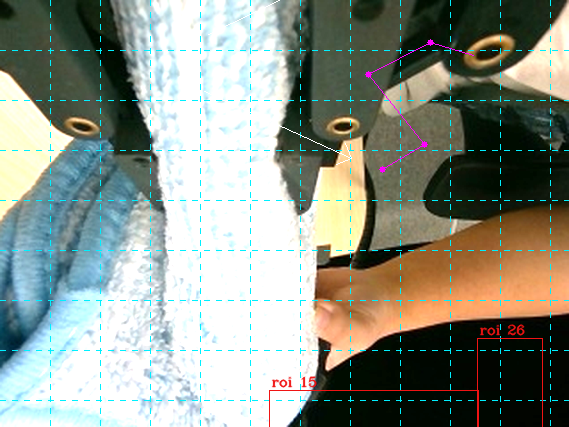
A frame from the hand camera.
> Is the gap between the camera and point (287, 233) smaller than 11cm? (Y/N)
Y.
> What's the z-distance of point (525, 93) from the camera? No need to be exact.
Roughly 36cm.
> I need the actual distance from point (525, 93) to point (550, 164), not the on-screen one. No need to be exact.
Roughly 11cm.
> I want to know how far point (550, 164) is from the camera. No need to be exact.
Roughly 43cm.
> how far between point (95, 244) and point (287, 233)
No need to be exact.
Roughly 5cm.
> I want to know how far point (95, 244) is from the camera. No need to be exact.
Roughly 10cm.
